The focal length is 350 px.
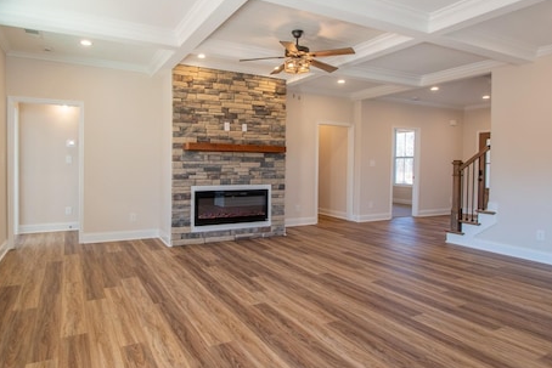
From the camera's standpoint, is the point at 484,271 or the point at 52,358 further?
the point at 484,271

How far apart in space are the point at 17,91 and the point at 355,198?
6441mm

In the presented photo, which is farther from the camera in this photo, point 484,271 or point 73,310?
point 484,271

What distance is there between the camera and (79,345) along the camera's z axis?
7.88 ft

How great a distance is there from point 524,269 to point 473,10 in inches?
125

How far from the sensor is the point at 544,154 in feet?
16.1

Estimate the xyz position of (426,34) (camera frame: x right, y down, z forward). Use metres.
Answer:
(1.64, -1.65, 3.91)

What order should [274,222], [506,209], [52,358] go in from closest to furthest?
[52,358] < [506,209] < [274,222]

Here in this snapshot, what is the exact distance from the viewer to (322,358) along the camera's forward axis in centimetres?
235

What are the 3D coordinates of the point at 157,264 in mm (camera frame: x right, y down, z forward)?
(-1491, 997, 4358)

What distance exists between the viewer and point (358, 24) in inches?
151

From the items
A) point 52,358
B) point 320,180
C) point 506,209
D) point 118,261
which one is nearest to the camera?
point 52,358

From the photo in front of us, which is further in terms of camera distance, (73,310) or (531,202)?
(531,202)

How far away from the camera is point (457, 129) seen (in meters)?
9.12

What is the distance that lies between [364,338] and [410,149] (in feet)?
27.5

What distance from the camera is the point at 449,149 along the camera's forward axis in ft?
29.5

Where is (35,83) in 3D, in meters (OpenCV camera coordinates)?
(-3.46, -1.45, 4.84)

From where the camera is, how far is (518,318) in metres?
3.09

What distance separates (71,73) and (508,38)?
597cm

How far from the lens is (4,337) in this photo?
97.7 inches

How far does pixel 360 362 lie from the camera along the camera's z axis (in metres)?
2.33

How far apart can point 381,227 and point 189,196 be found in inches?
155

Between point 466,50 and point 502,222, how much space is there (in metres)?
2.55
